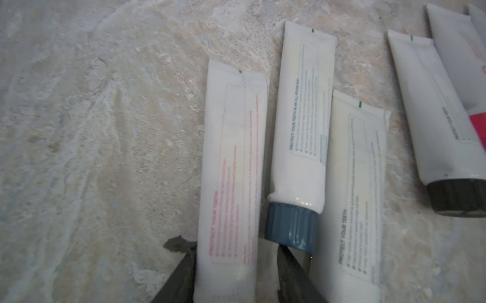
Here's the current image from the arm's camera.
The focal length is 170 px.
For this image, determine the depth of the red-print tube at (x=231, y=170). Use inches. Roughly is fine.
4 inches
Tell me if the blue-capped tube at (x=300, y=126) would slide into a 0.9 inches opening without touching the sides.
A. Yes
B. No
B. No
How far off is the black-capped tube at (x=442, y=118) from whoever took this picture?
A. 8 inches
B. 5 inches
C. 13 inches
B. 5 inches
